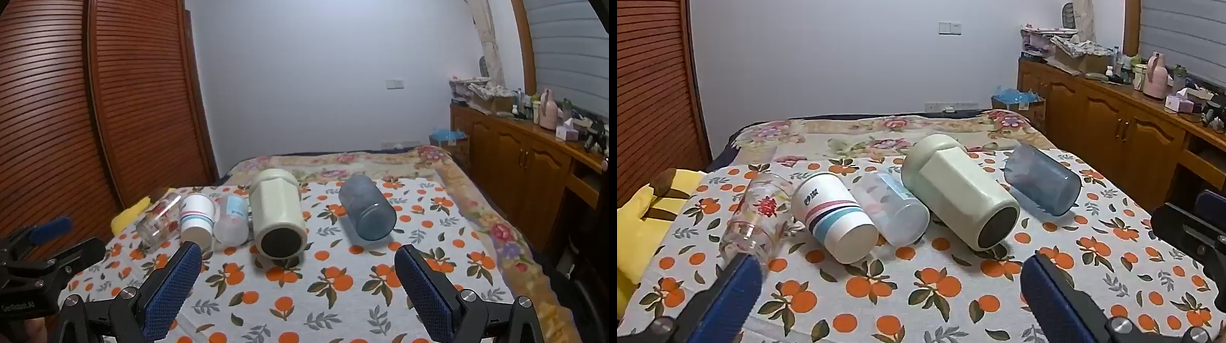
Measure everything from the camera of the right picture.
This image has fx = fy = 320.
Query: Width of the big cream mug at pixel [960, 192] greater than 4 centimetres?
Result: Yep
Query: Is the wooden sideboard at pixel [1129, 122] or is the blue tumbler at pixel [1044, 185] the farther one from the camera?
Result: The wooden sideboard
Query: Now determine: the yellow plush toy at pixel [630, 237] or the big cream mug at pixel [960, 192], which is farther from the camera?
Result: The yellow plush toy
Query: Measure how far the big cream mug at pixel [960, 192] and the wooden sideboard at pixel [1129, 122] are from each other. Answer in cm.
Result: 150.3 centimetres
